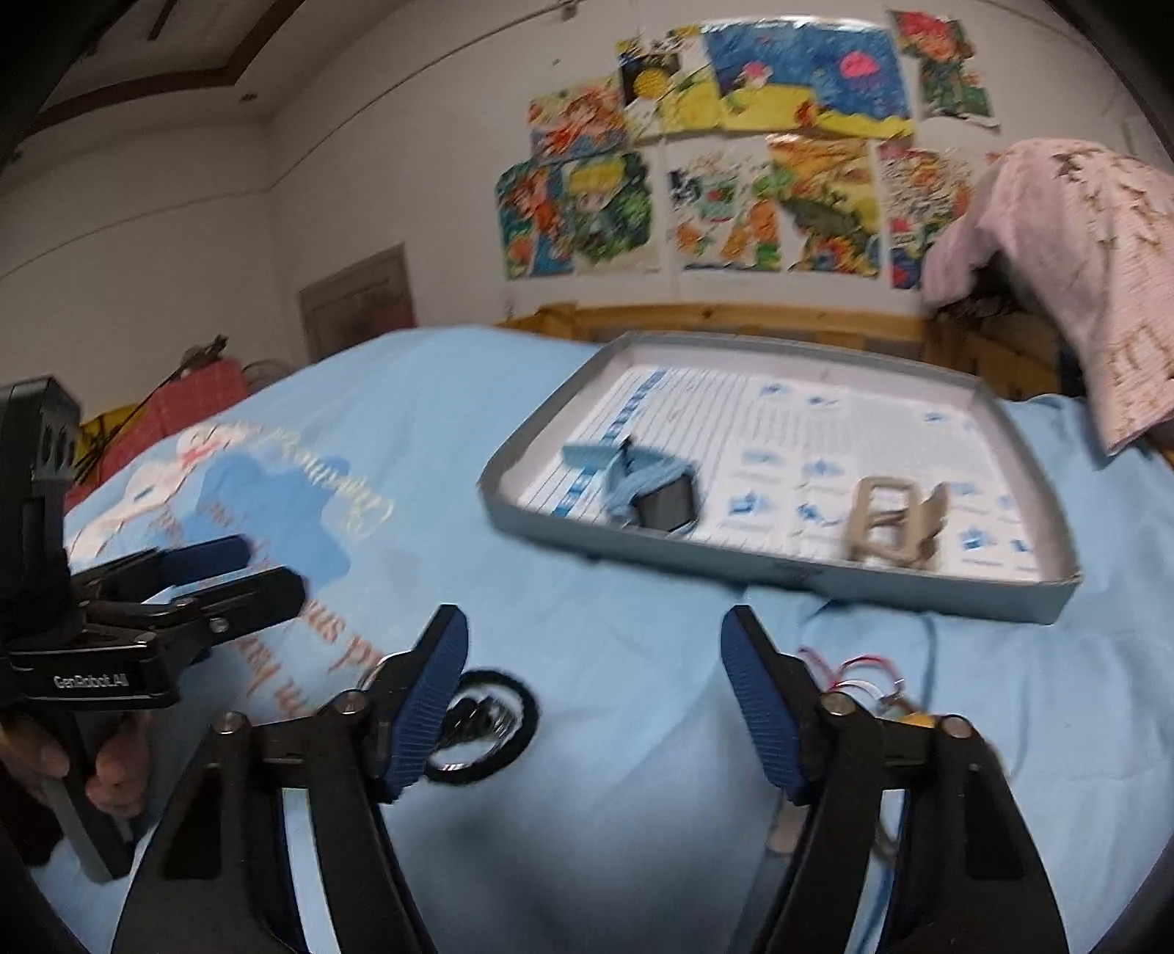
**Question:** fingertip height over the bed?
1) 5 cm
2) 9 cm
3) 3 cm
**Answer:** 1

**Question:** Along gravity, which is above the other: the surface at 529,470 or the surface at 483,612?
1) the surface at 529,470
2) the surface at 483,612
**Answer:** 1

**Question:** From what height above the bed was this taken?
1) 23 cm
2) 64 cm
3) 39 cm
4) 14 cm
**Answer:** 4

